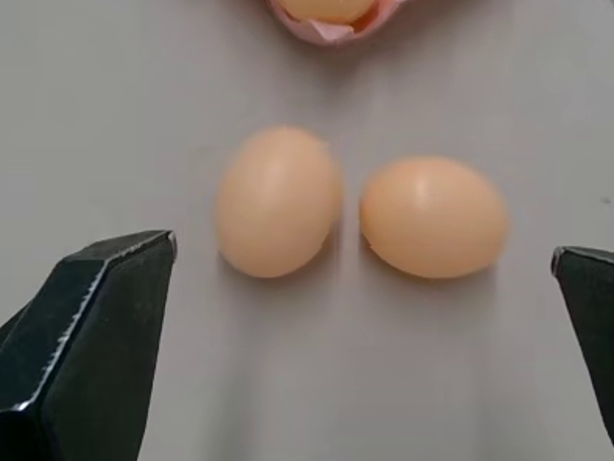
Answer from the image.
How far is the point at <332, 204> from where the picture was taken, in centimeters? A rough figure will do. 19
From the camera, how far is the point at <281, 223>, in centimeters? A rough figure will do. 18
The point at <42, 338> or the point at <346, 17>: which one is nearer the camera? point at <42, 338>
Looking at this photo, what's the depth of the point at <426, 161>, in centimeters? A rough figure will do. 19
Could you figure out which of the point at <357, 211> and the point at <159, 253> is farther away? point at <357, 211>
